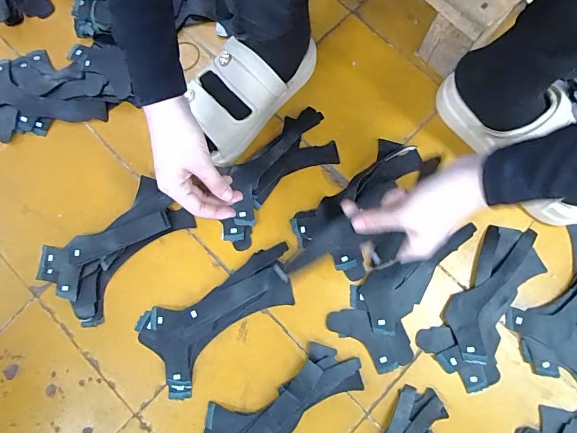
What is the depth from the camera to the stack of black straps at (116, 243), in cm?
49.7
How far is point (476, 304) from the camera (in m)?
0.474
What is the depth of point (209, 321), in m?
0.466
